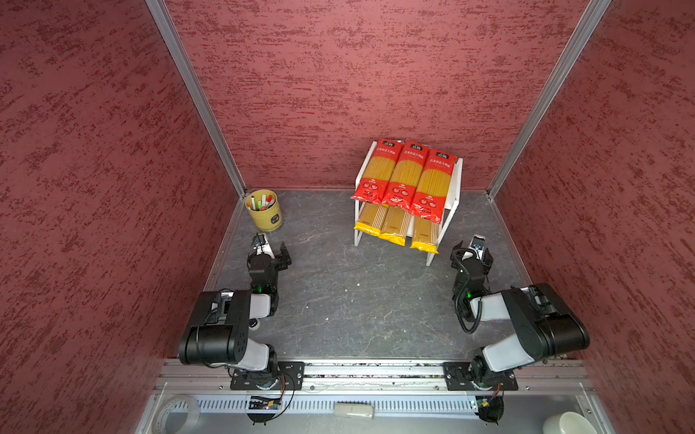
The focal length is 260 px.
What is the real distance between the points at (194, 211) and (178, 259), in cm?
17.1
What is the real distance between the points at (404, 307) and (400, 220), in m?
0.297
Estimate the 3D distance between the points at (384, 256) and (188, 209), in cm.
71.3
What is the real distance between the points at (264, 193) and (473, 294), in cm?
80.4
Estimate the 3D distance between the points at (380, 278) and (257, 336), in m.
0.446
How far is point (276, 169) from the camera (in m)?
1.179
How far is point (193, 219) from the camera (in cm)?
89.7
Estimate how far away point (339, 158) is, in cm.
112.1
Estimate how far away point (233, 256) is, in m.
1.017
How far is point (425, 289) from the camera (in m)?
0.935
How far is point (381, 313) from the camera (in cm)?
87.4
